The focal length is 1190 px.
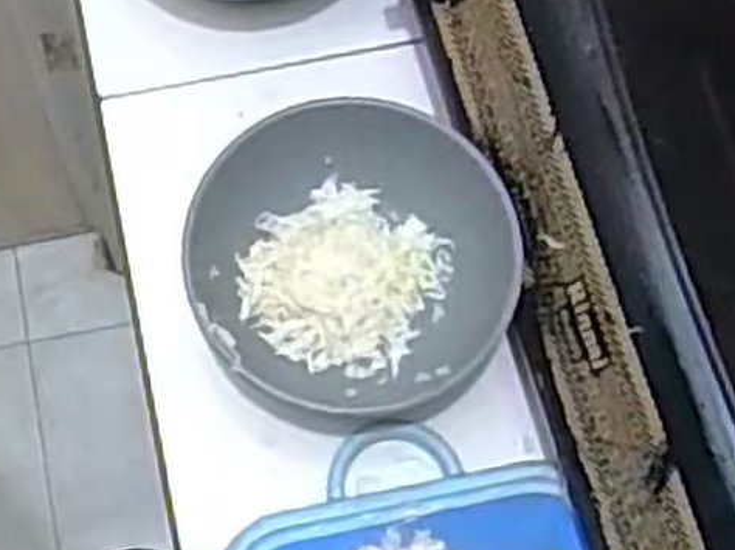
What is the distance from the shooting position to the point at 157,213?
71.0 centimetres

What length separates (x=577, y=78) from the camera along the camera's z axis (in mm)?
570

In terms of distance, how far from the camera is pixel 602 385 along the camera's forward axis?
551 mm

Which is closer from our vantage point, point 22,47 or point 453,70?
point 453,70

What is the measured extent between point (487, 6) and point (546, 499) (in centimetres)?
24.5

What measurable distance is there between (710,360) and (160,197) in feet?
1.124

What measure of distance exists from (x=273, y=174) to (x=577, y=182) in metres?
0.151

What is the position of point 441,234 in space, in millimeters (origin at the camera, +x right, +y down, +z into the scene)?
(38, -21, 621)

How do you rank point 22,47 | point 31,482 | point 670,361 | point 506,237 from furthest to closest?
1. point 31,482
2. point 22,47
3. point 506,237
4. point 670,361

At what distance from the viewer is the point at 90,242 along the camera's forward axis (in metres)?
1.423

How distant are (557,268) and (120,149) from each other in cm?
27.3

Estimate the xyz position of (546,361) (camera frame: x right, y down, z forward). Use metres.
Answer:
(0.086, 0.042, 0.578)

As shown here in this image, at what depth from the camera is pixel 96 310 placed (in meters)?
1.407

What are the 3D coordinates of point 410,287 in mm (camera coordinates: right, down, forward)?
(22, 6, 614)

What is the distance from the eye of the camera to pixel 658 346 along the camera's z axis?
529 mm

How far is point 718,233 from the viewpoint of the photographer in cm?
54.2

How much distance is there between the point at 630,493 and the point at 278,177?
23.0cm

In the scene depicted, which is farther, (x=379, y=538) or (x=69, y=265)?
(x=69, y=265)

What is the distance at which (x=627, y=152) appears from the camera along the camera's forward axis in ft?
1.818

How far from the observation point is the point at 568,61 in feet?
1.885

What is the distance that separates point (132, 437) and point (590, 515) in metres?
0.910

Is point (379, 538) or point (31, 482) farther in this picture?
point (31, 482)

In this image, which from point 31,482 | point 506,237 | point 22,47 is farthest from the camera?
point 31,482
